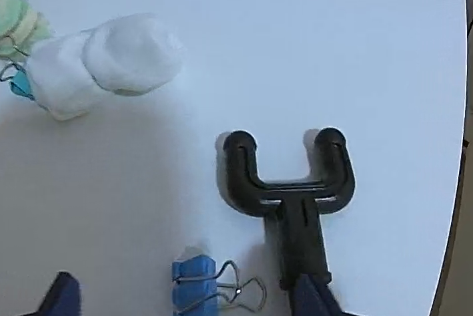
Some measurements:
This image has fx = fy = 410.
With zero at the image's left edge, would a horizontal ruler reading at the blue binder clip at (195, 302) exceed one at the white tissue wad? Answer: yes
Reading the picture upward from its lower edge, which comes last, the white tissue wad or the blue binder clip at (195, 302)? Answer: the white tissue wad
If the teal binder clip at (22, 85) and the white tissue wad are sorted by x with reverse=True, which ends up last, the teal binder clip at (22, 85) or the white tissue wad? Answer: the teal binder clip
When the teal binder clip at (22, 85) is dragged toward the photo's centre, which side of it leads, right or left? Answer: right
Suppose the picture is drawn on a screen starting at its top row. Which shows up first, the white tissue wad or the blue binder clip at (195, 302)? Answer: the white tissue wad
